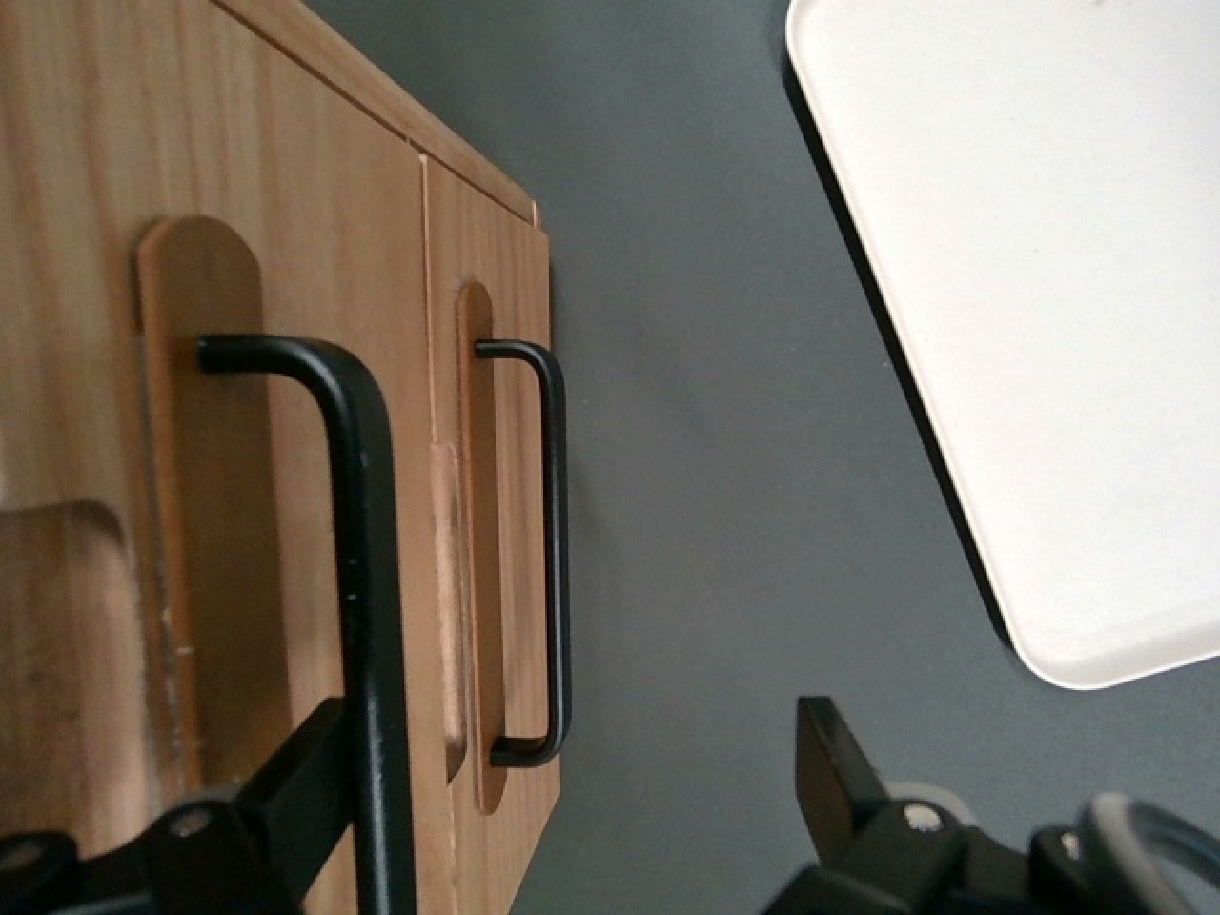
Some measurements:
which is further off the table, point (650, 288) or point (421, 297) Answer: Point (421, 297).
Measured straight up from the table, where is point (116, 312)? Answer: Roughly 291 millimeters.
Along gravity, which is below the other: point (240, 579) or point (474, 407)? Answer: Point (474, 407).
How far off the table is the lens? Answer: Roughly 395 millimeters.
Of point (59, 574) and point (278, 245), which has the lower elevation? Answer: Point (278, 245).
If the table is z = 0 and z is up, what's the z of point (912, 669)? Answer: Roughly 0 millimeters.
